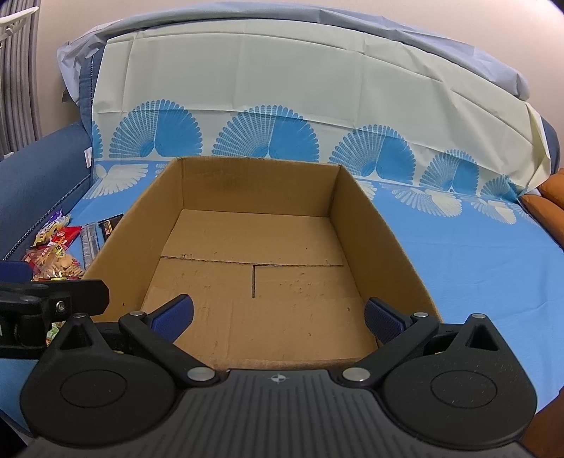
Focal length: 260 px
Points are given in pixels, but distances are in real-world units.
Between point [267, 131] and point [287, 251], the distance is 38.1 centimetres.
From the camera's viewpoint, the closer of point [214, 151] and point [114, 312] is point [114, 312].
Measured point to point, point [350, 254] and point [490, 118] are 82.5 centimetres apart.
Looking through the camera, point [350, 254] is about 36.7 centimetres away.
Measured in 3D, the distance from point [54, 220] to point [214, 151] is 43.1 centimetres.
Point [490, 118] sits 63.4 centimetres from the camera.
